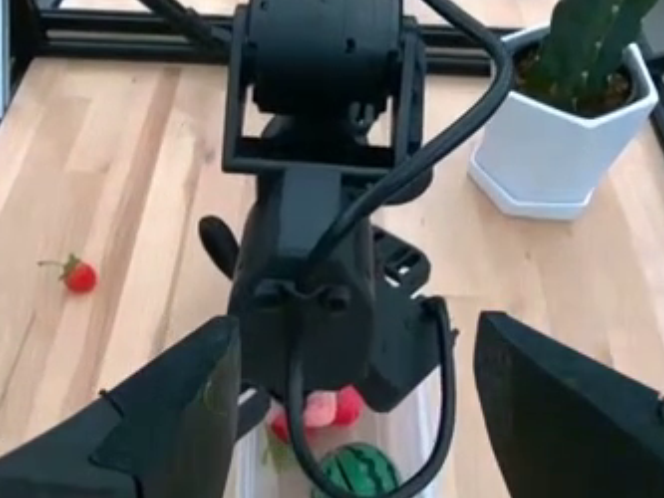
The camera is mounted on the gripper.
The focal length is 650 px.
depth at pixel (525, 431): 8.9 cm
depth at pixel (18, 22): 71.2 cm
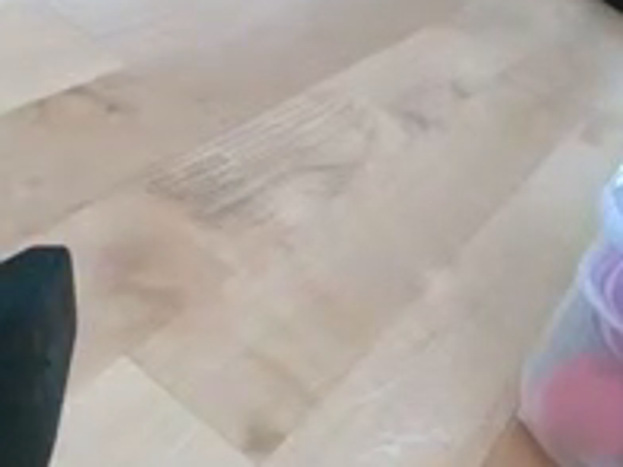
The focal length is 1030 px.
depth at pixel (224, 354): 29.7 cm
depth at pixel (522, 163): 46.2 cm
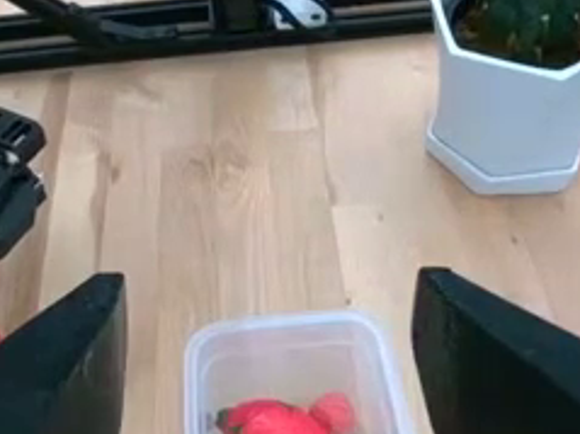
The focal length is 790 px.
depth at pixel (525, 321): 9.2 cm
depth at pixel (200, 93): 74.2 cm
